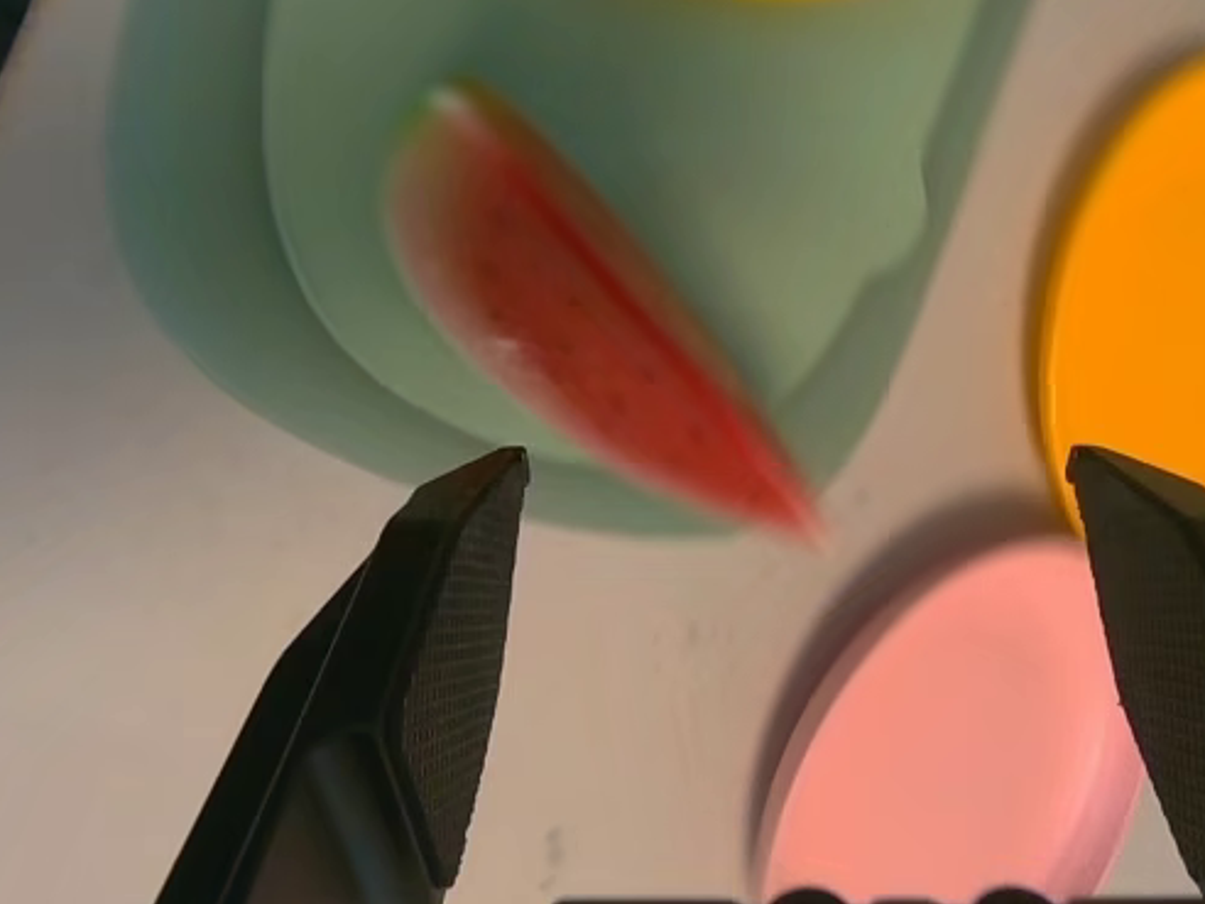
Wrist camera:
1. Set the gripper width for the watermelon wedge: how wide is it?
47 millimeters
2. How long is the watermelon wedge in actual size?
137 millimeters end to end.
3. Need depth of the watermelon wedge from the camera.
233 millimeters from the camera.
